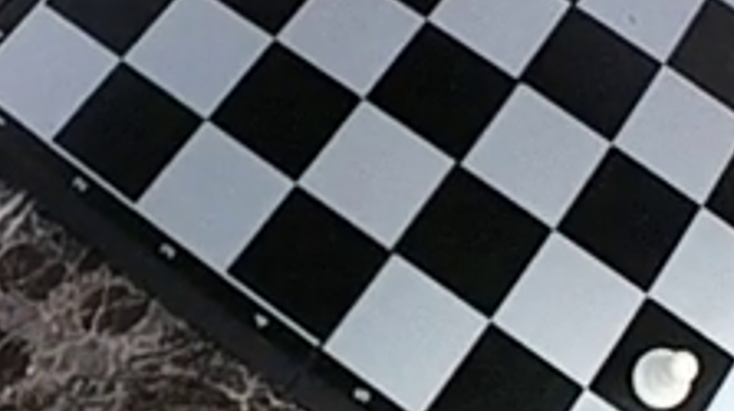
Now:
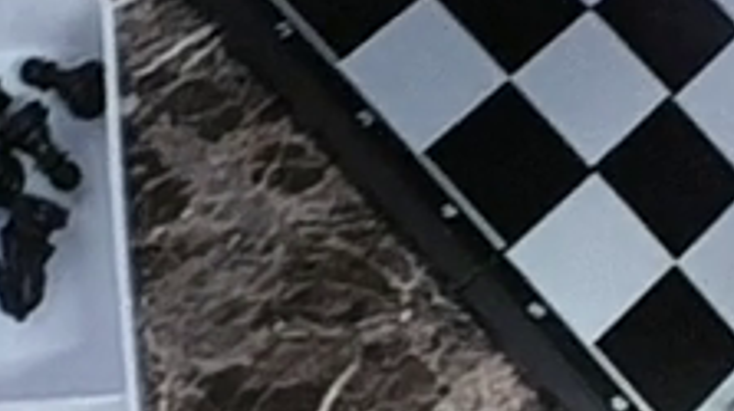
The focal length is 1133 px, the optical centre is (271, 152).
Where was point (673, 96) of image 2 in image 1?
[459, 163]
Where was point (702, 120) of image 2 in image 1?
[493, 178]
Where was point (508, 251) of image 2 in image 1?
[324, 345]
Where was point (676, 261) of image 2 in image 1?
[491, 319]
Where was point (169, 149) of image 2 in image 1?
[4, 315]
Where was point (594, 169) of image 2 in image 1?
[393, 250]
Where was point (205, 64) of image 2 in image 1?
[23, 229]
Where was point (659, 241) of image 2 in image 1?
[471, 304]
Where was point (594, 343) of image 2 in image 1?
out of view
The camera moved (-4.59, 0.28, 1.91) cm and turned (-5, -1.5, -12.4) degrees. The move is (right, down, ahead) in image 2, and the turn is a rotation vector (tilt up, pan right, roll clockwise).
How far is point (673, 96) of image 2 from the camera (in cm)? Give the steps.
Match in image 1: (459, 163)
Lens distortion: too large to triangulate
Depth by eye ≈ 28.9 cm
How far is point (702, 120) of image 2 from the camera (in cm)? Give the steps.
Match in image 1: (493, 178)
Lens distortion: too large to triangulate
Depth by eye ≈ 28.7 cm
